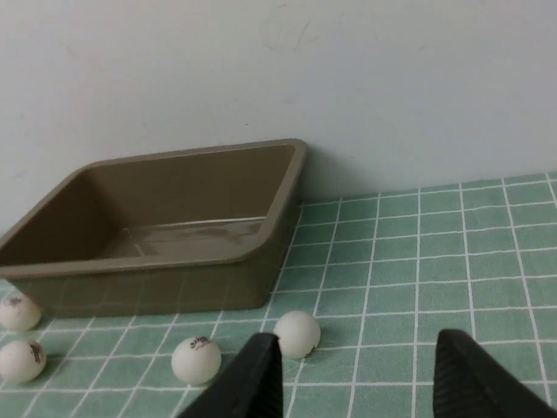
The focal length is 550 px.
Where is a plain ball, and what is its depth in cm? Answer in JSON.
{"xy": [297, 331], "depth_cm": 45.4}
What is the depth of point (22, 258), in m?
0.58
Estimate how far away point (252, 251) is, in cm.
46.4
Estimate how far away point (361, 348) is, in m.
0.47
